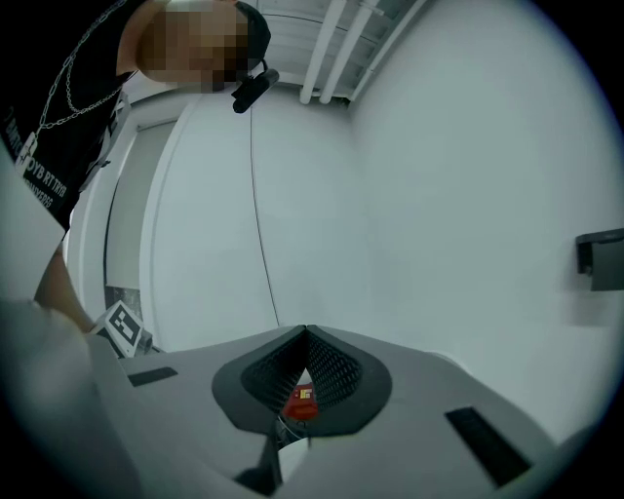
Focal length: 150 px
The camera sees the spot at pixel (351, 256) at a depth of 946 mm.
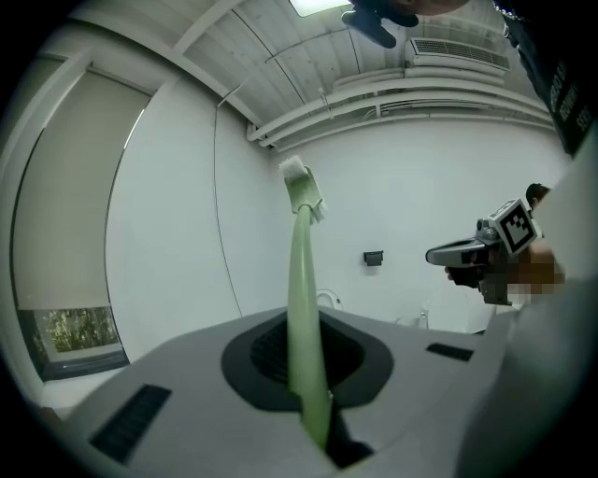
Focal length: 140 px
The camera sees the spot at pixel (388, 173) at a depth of 1256 mm.
